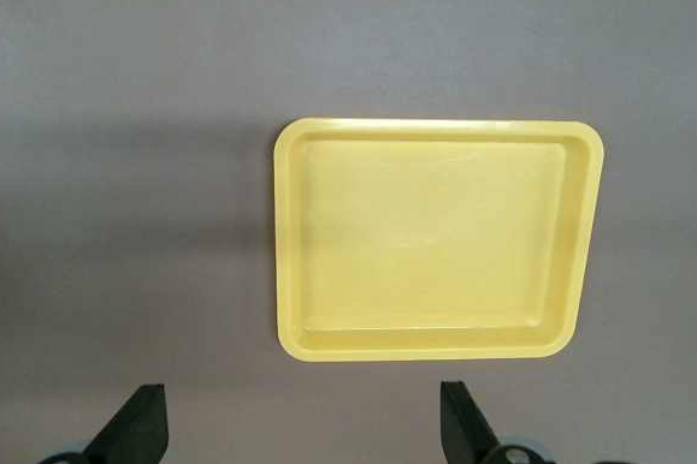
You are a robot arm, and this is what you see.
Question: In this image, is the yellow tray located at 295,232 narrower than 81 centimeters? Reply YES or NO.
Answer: YES

